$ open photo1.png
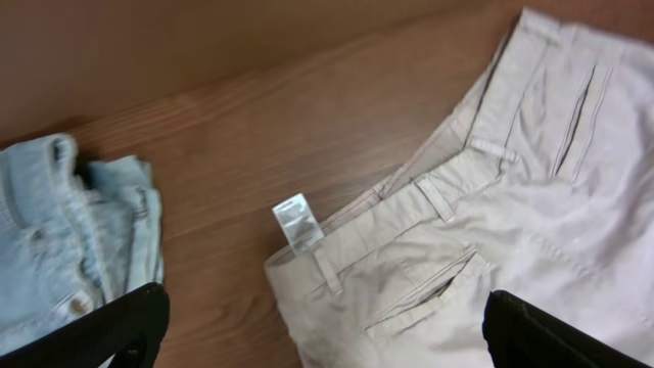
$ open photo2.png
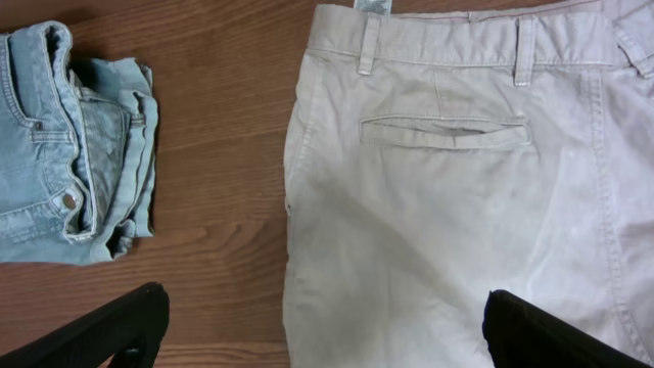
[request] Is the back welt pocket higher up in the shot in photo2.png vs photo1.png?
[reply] yes
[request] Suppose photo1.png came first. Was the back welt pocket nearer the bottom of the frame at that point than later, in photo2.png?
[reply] yes
